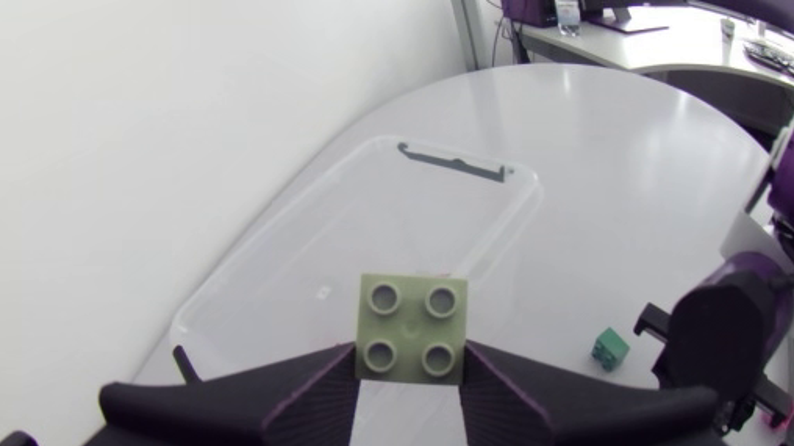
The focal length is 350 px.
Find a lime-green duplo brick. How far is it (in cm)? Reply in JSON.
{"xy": [413, 305], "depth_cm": 9.7}
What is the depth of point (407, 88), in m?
1.007
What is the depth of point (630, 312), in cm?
32.9
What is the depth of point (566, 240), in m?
0.418
